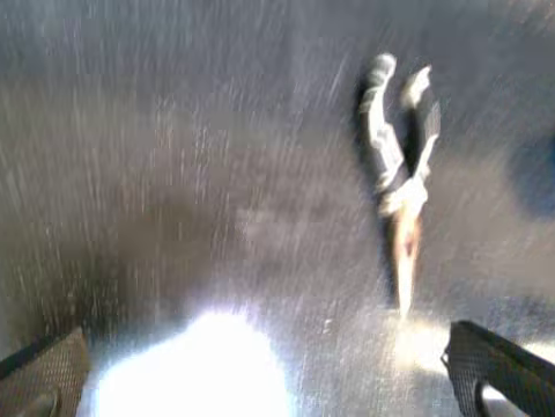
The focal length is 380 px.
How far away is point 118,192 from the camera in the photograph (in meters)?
0.182

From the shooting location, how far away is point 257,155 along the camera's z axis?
0.712 feet

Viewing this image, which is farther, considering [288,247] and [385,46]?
[385,46]

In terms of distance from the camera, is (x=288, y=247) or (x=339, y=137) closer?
(x=288, y=247)

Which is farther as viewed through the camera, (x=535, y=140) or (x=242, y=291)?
(x=535, y=140)

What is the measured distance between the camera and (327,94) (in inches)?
9.57

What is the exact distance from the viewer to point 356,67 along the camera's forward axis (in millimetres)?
256

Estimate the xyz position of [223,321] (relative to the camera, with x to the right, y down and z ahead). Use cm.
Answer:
(-2.9, 6.0, 19.7)

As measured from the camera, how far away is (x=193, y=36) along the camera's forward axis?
20.8cm

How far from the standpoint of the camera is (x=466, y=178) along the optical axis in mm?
292

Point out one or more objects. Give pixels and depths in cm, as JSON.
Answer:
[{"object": "pliers", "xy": [400, 174], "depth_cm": 26.3}]

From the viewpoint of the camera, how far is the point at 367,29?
10.37 inches

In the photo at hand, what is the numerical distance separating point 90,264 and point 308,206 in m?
0.123

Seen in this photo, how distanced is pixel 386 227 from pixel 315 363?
0.323ft

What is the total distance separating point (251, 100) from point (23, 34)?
0.118 m

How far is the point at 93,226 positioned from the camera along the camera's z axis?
17.5cm

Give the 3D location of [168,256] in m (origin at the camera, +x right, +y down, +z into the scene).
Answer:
(-0.056, 0.025, 0.189)

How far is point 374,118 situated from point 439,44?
9.9 centimetres
